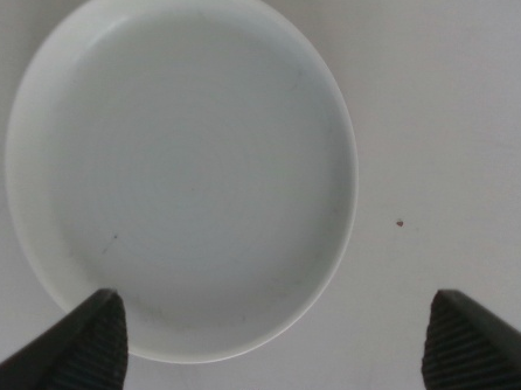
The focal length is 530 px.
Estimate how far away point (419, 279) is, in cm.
26.5
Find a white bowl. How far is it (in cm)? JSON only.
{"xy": [180, 162], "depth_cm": 28.3}
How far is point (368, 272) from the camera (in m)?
0.270
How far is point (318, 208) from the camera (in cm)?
27.0
